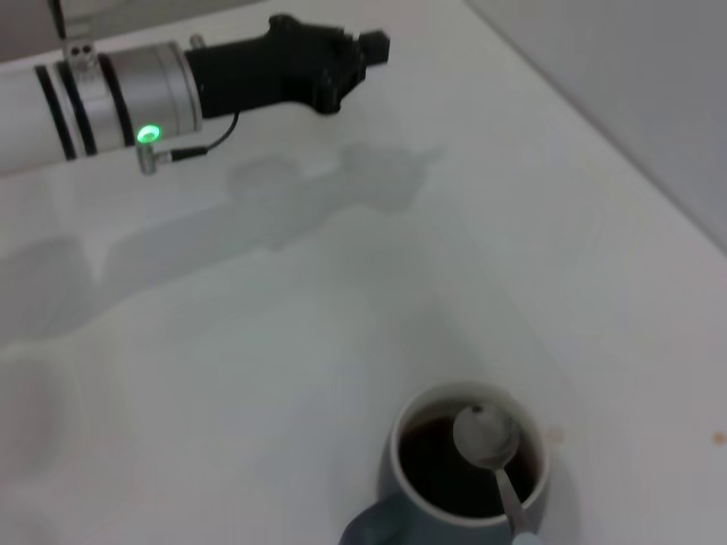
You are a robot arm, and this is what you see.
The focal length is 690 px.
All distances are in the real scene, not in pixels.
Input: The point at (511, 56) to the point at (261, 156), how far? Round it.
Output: 11 in
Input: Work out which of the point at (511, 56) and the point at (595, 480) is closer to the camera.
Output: The point at (595, 480)
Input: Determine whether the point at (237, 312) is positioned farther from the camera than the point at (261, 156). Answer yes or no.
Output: No
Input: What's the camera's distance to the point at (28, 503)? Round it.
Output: 16 in
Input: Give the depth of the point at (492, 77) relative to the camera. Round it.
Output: 26 in
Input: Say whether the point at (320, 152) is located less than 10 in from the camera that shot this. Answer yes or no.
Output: No
